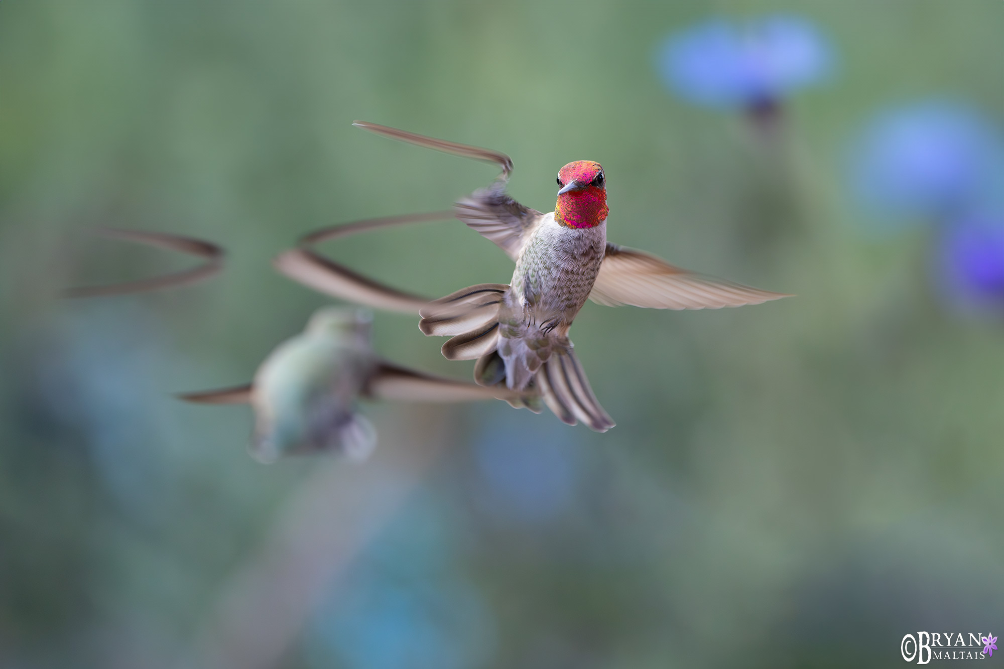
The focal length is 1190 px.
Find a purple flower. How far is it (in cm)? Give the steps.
Location: (743, 61)
Edges: (658, 68), (829, 53)
Span in the image = √((829 − 658)² + (68 − 53)²) = 172 px
True span ≈ 4.3 cm
Depth = focal length × true span ÷ span in the image = 1190 × 4.3 ÷ 172 = 29.8 cm
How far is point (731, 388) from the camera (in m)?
0.291
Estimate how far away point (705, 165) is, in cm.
29.2
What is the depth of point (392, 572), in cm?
31.4
